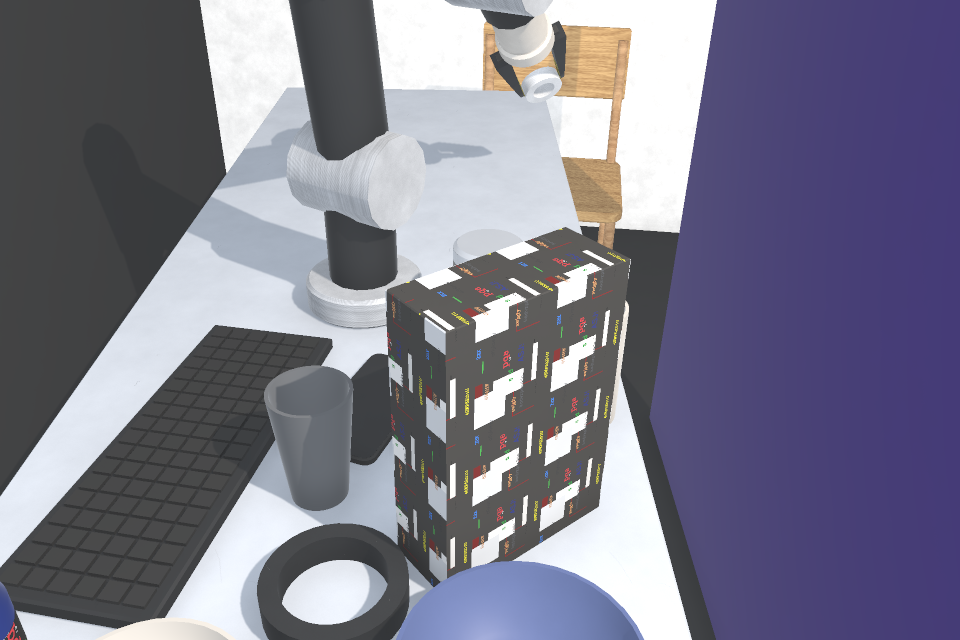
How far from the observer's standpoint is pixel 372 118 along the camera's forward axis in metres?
0.78

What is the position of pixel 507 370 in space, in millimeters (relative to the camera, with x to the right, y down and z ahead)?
(17, 31, 502)

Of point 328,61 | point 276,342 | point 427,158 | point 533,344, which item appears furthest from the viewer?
point 427,158

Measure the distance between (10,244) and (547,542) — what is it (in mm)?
725

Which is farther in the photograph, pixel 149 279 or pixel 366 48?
pixel 149 279

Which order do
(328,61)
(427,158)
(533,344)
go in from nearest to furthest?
(533,344) < (328,61) < (427,158)

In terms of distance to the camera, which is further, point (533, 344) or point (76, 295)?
point (76, 295)

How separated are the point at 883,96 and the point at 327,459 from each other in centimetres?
77.5

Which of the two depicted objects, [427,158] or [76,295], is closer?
[76,295]

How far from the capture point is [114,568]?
571mm

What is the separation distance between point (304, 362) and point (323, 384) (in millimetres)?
157

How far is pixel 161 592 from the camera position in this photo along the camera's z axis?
1.826 ft

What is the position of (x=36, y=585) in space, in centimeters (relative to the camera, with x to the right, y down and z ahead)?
(-30.6, 18.3, 55.6)

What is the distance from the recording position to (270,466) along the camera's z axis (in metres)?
0.69

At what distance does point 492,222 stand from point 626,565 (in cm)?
61.3

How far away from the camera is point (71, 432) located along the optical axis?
2.365ft

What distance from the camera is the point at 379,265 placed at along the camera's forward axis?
87.1 centimetres

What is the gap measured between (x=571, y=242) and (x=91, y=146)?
86.7cm

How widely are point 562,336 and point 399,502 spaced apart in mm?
174

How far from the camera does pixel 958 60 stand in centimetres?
80.6

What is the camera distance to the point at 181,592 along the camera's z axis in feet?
1.88

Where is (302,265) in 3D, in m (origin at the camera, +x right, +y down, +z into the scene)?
(-0.220, -0.068, 1.000)

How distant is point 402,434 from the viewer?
54.0 cm
